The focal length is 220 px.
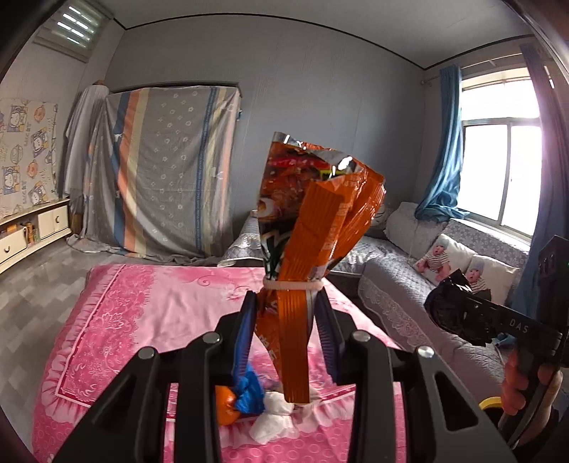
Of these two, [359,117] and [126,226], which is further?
[359,117]

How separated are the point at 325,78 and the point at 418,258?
7.143 feet

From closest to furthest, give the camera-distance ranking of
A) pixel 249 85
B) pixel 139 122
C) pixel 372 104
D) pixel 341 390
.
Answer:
1. pixel 341 390
2. pixel 139 122
3. pixel 249 85
4. pixel 372 104

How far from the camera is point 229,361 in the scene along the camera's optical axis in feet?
0.217

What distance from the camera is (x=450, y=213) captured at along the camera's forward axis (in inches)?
61.16

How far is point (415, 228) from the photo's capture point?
186.8 centimetres

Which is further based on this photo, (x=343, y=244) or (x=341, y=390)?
(x=341, y=390)

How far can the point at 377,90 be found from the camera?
2055 millimetres

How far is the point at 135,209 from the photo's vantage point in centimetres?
170.3

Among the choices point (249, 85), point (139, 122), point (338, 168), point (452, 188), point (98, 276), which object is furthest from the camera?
point (249, 85)

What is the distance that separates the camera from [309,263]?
3.90 inches

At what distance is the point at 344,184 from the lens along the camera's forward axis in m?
0.093

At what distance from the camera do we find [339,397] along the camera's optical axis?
0.936ft

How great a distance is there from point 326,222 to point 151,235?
6.963ft

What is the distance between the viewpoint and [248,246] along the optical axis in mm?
1467

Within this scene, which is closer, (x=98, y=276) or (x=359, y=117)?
(x=98, y=276)

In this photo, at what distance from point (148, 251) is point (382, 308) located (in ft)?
6.707

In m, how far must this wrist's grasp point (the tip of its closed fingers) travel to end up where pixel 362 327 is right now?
0.430

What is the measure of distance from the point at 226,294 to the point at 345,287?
4.158 ft

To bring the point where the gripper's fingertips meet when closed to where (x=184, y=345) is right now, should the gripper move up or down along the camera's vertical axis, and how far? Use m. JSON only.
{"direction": "down", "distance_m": 0.156}

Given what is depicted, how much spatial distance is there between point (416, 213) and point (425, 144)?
121.0 cm

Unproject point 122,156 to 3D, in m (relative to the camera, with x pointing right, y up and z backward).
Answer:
(-1.560, 0.820, -1.548)

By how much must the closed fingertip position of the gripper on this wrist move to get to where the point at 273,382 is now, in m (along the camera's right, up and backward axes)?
(-0.019, -0.195, -0.175)

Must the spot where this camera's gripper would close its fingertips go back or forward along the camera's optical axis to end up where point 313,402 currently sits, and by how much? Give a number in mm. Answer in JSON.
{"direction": "forward", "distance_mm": 133}

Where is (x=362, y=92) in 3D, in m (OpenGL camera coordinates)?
(0.933, 1.797, -2.059)

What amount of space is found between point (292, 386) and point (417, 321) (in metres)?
1.077

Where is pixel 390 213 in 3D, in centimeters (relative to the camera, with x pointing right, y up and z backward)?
(123.1, 33.8, -232.7)
